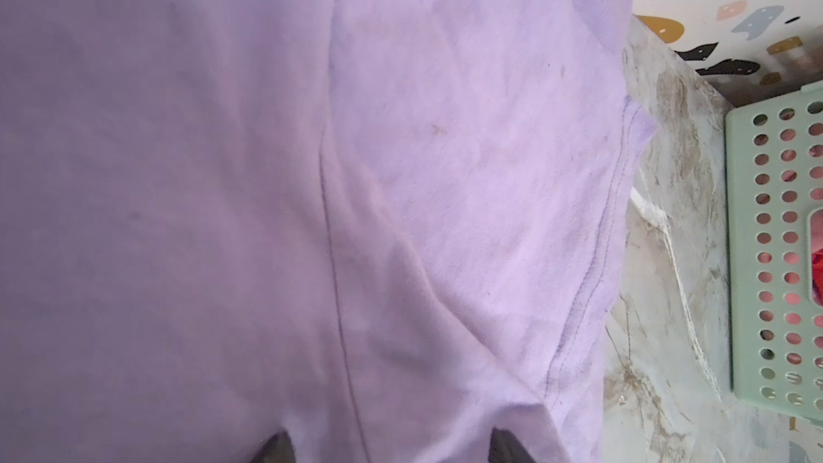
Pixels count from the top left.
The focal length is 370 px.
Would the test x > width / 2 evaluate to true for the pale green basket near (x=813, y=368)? Yes
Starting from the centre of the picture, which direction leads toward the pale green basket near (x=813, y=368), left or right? Right
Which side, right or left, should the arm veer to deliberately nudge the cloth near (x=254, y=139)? Left
